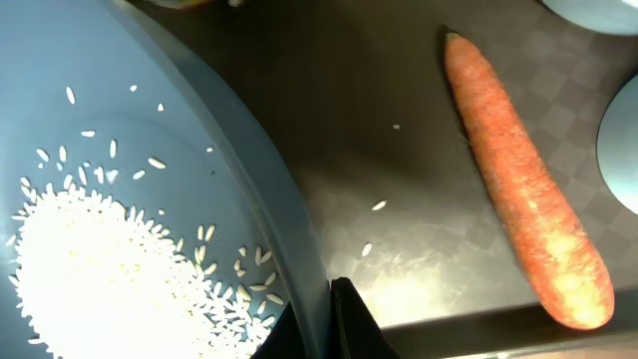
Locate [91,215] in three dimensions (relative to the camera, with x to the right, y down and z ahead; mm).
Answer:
(-91, 14, 126)

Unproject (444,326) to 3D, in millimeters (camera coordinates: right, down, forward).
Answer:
(62, 74, 163)

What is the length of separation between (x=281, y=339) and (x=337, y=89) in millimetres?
128

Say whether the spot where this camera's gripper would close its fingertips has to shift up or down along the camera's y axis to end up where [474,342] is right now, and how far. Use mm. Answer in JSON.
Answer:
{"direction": "down", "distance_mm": 46}

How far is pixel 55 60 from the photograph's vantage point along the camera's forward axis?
0.11 meters

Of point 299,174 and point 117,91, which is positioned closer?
point 117,91

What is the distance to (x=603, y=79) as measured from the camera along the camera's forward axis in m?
0.14

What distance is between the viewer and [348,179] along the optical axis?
6.54 inches

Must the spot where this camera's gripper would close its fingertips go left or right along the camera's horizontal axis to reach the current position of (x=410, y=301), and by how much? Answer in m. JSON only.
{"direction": "right", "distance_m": 0.047}

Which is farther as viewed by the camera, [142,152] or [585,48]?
[585,48]

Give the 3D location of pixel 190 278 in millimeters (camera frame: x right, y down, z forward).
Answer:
(-47, 36, 117)

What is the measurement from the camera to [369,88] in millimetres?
160

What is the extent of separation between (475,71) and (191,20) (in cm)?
14.6

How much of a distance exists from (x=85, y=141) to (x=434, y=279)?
16.5cm

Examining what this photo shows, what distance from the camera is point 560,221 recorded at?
0.12 metres

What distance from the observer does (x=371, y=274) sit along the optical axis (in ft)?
0.55

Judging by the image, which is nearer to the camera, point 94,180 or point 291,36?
point 94,180

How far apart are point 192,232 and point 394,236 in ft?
0.32

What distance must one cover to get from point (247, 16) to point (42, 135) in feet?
0.35

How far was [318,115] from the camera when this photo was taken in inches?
6.54

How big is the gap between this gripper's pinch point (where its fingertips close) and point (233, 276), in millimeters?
34

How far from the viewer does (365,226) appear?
0.17 meters

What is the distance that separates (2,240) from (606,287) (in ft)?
0.82

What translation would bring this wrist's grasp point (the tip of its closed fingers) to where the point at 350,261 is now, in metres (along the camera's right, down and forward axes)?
(0.016, 0.009, 0.075)

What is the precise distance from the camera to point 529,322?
15.3 centimetres
